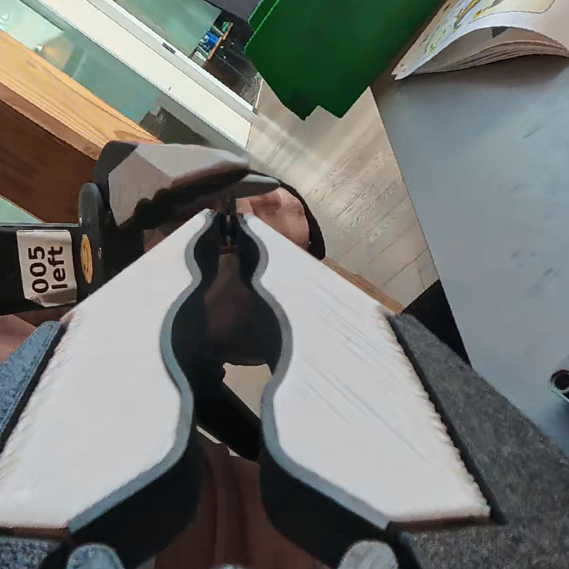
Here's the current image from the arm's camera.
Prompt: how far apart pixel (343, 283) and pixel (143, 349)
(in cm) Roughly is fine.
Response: Straight line: 4cm.

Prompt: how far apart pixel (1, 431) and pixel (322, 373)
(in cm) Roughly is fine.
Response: Straight line: 5cm.

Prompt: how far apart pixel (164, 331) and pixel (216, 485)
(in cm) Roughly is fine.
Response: Straight line: 25cm.

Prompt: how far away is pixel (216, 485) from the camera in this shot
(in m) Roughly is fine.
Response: It's about 0.32m away.

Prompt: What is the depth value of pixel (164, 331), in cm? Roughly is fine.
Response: Depth: 9cm.

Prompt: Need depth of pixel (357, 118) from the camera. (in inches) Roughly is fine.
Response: Roughly 108in from the viewpoint.

